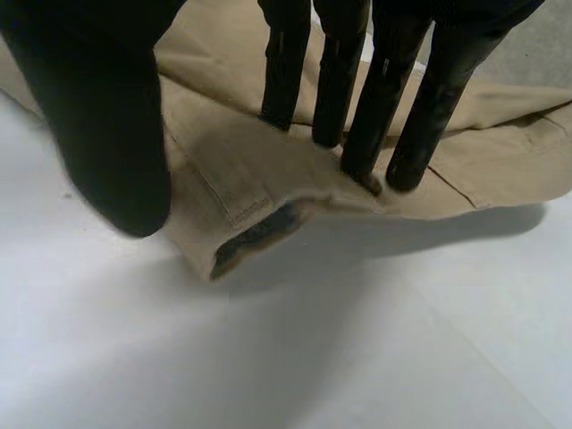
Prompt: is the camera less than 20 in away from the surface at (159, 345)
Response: Yes.

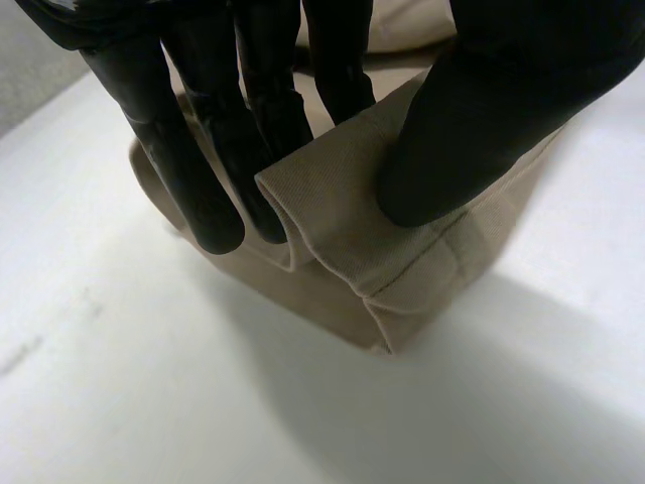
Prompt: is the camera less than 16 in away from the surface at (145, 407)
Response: Yes.

